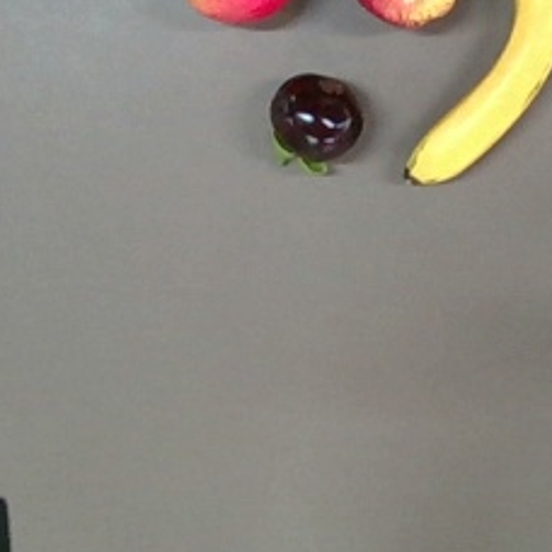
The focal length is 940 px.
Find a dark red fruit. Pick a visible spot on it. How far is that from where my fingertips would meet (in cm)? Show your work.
Where the fingertips would meet: pixel (285, 551), depth ≈ 16.4 cm
Dark red fruit: pixel (318, 115), depth ≈ 60.4 cm
Ahead = object depth - fingertip depth = 60.4 - 16.4 = 44.0 cm
Right of the fingertips ≈ -0.6 cm
Down from the fingertips ≈ -11.5 cm
Total distance = √(ahead² + right² + down²) = √(44.0² + (-0.6)² + (-11.5)²) = 45.5 cm
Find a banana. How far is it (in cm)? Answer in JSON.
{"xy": [478, 119], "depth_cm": 61.4}
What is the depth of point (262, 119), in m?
0.660
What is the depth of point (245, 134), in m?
0.662
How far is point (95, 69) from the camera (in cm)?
66.3
